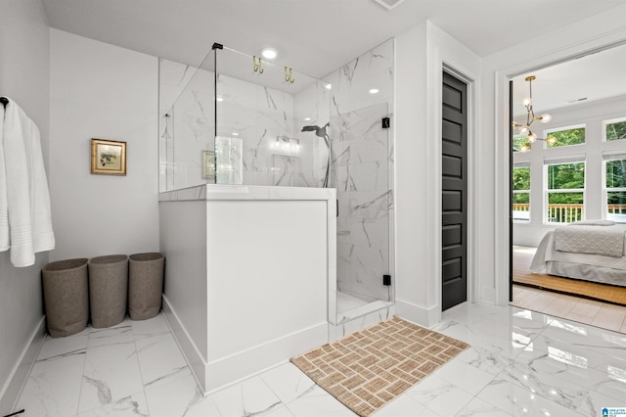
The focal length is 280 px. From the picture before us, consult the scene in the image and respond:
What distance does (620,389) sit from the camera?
4.80ft

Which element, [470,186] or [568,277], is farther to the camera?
[568,277]

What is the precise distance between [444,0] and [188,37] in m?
2.07

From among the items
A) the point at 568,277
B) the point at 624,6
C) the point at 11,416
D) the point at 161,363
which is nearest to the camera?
the point at 11,416

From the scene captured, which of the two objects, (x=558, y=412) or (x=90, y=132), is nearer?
(x=558, y=412)

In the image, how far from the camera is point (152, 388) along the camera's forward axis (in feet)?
4.87

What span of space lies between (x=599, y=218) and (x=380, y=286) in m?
5.06

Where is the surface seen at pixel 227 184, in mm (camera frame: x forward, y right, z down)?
(1536, -466, -130)

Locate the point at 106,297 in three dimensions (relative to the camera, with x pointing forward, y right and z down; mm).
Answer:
(2199, -1611, 690)

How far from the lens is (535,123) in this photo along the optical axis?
567cm

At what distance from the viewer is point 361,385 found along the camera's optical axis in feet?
4.95

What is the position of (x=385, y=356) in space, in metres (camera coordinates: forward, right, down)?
(1.78, 0.46, 0.93)

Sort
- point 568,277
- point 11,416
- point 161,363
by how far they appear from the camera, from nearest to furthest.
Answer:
point 11,416, point 161,363, point 568,277

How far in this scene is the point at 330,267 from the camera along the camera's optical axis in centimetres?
198

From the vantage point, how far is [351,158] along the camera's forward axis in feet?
9.49

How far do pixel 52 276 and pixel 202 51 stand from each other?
225 cm

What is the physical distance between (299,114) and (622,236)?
151 inches

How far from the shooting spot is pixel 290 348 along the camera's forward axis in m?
1.76

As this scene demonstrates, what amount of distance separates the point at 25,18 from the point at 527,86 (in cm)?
534

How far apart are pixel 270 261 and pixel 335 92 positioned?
7.14 ft

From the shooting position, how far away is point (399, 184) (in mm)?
2473

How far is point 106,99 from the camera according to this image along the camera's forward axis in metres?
2.52
